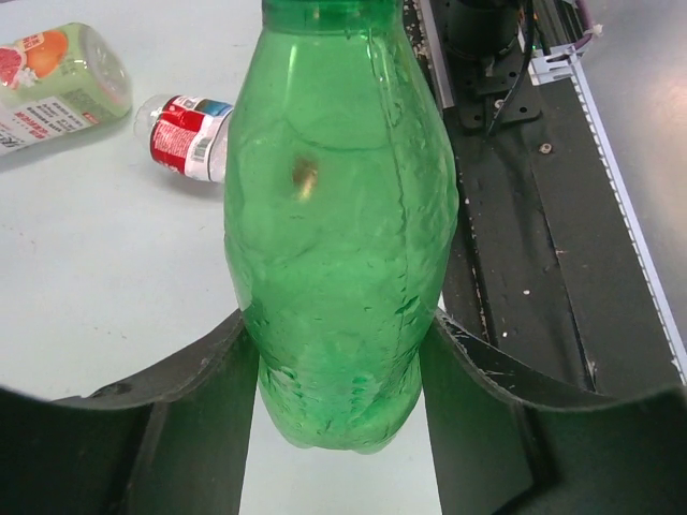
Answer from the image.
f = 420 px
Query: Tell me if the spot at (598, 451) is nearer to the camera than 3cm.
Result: No
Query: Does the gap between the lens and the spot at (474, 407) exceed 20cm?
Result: No
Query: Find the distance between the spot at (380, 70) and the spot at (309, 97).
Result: 1.4cm
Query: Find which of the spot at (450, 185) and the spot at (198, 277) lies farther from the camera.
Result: The spot at (198, 277)
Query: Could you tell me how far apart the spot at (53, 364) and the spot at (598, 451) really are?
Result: 44.8cm
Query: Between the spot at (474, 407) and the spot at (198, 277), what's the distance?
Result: 33.7cm
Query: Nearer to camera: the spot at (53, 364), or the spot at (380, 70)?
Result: The spot at (380, 70)
